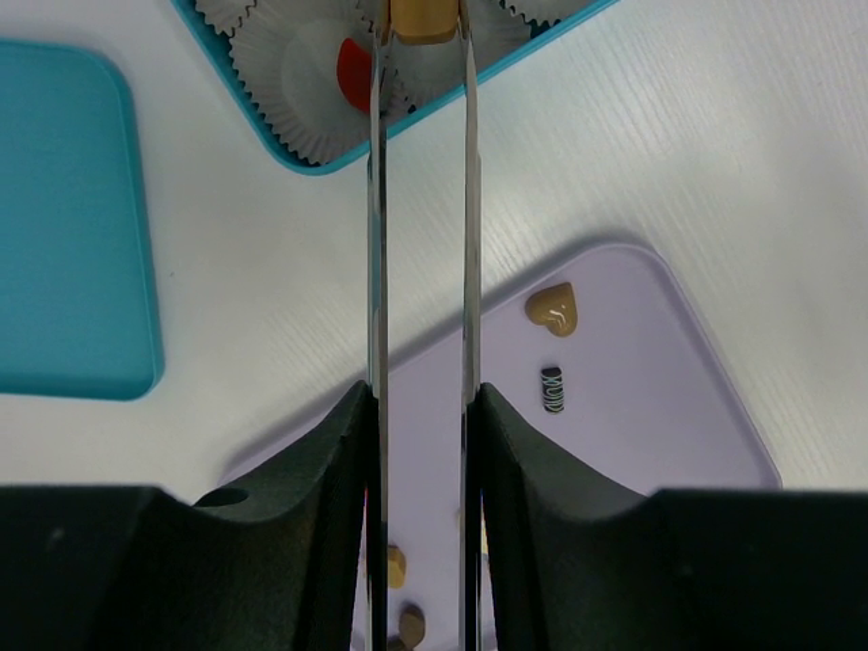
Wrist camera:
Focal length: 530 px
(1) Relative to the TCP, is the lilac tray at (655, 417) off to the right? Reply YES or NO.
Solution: YES
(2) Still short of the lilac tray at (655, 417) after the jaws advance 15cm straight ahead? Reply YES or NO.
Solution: NO
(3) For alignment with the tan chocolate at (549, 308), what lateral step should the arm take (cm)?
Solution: 6.5 right
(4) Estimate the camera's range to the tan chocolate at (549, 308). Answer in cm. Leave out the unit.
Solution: 28.2
